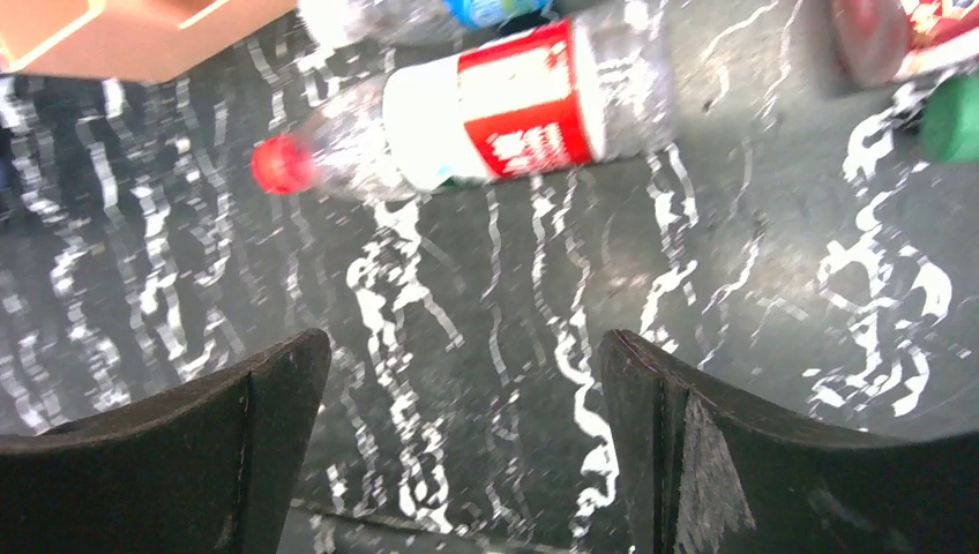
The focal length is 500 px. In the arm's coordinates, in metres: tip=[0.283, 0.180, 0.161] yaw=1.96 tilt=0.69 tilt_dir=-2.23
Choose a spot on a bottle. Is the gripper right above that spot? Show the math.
Bottle: at (548, 100)
Where the gripper would land: (569, 242)
Gap right in the picture: about 0.001 m
Gap up in the picture: about 0.072 m
Picture right, in the arm's axes = (cos(yaw), sin(yaw)) = (cos(1.96), sin(1.96)) = (-0.379, 0.925)
Picture up, in the arm's axes = (-sin(yaw), cos(yaw)) = (-0.925, -0.379)
Move = gap right * picture right + gap up * picture up = 0.001 * (-0.379, 0.925) + 0.072 * (-0.925, -0.379) = (-0.067, -0.026) m
Goal = tip + move = (0.283, 0.180) + (-0.067, -0.026) = (0.216, 0.154) m
Distance to move = sqrt((-0.067)^2 + (-0.026)^2) = 0.072 m
Lined up (within 0.02 m)? 0.072 >= 0.02, so no
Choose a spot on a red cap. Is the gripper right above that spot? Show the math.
Red cap: at (283, 166)
Where the gripper would land: (569, 242)
Gap right in the picture: about -0.155 m
Gap up in the picture: about 0.040 m
Picture right, in the arm's axes = (cos(yaw), sin(yaw)) = (cos(1.96), sin(1.96)) = (-0.379, 0.925)
Picture up, in the arm's axes = (-sin(yaw), cos(yaw)) = (-0.925, -0.379)
Move = gap right * picture right + gap up * picture up = -0.155 * (-0.379, 0.925) + 0.040 * (-0.925, -0.379) = (0.022, -0.159) m
Goal = tip + move = (0.283, 0.180) + (0.022, -0.159) = (0.305, 0.021) m
Distance to move = sqrt(0.022^2 + (-0.159)^2) = 0.161 m
Lined up (within 0.02 m)? 0.161 >= 0.02, so no
